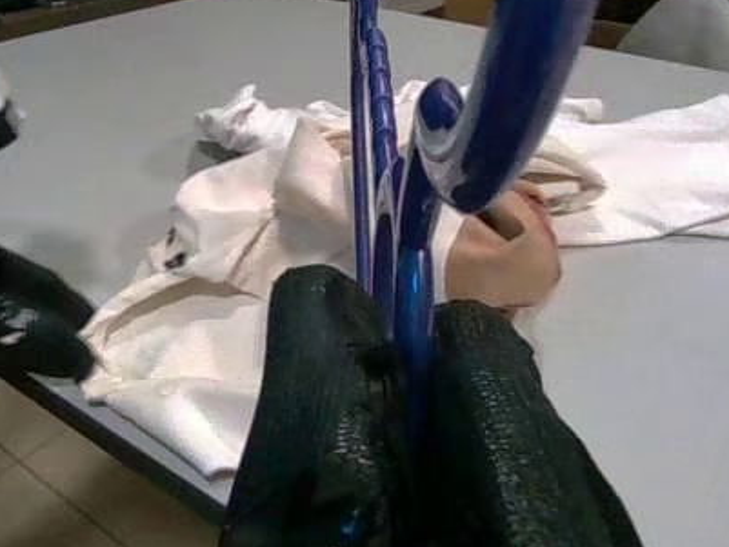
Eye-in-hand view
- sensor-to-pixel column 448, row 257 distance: 276 mm.
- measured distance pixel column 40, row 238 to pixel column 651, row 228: 358 mm.
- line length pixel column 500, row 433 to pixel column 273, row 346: 25 mm.
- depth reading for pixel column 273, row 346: 78 mm.
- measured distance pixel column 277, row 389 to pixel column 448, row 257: 211 mm.
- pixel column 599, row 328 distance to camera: 366 mm.
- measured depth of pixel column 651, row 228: 446 mm.
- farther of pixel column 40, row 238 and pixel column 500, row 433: Pixel column 40, row 238.
